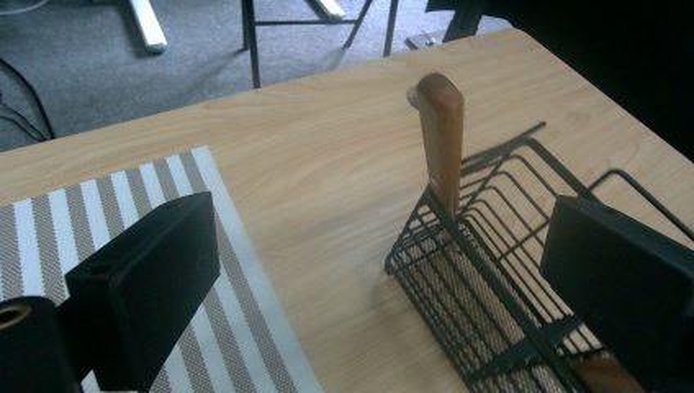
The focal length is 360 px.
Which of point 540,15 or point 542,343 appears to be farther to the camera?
point 540,15

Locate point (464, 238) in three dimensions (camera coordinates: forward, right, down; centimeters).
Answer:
(17.0, 5.6, 2.0)

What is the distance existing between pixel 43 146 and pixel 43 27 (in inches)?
57.35

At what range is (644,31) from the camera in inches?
40.11

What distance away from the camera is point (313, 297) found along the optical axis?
0.881 feet

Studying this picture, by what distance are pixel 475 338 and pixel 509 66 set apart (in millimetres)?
378

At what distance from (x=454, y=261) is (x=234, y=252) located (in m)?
0.18

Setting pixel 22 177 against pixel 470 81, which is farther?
pixel 470 81

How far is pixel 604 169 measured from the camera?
39.3cm

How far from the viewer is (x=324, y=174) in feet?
1.10

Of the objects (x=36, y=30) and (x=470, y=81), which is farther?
(x=36, y=30)

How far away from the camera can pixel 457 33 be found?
1.48 meters

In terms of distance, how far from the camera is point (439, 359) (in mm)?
256

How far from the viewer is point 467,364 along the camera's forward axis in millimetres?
252

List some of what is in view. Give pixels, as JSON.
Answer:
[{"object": "black wire rack", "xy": [491, 271]}]

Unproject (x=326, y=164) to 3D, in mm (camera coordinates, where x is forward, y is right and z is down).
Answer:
(342, -20, -31)

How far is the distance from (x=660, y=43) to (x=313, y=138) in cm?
116.9

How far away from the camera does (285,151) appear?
344mm
